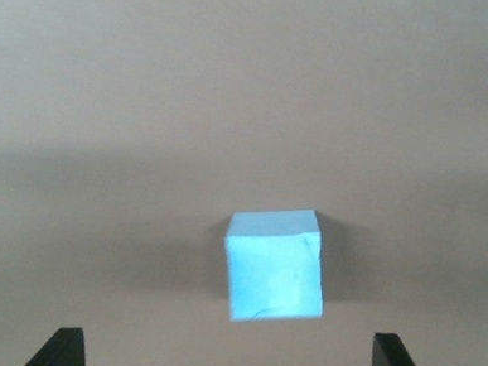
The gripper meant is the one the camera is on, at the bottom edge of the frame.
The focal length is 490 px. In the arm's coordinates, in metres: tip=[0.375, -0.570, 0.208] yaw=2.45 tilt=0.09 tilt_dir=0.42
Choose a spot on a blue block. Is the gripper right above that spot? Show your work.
Blue block: pixel (274, 265)
Going straight down, the gripper lands at: (252, 236)
Gap right in the image ≈ 0.014 m
Gap up in the image ≈ -0.018 m
Image right, in the arm's axes = (cos(yaw), sin(yaw)) = (cos(2.45), sin(2.45)) = (-0.770, 0.638)
Image up, in the arm's axes = (-sin(yaw), cos(yaw)) = (-0.638, -0.770)
Move = gap right * image right + gap up * image up = 0.014 * (-0.770, 0.638) + (-0.018) * (-0.638, -0.770) = (0.001, 0.023) m
Goal = tip + move = (0.375, -0.570) + (0.001, 0.023) = (0.376, -0.547) m
Distance to move = sqrt(0.001^2 + 0.023^2) = 0.023 m
Lined up (within 0.02 m)? 0.023 >= 0.02, so no
